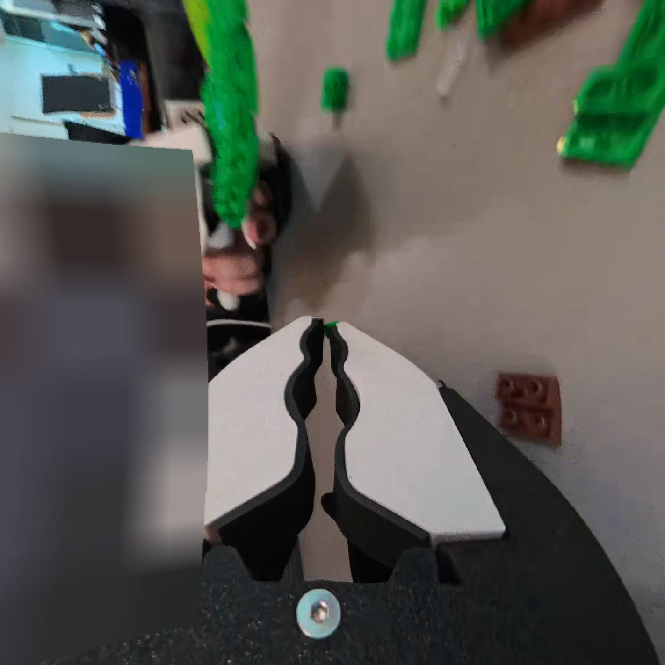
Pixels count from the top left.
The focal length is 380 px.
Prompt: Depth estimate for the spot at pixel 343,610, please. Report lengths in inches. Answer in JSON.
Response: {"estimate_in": 1.9}

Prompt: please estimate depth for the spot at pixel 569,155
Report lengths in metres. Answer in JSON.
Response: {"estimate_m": 0.089}

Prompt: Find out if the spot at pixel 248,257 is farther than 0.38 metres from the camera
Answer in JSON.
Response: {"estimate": false}

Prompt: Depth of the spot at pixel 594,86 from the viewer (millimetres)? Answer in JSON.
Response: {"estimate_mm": 85}

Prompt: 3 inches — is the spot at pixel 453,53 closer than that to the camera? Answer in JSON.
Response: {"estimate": false}

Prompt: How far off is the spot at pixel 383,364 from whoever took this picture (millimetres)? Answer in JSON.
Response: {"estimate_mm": 103}

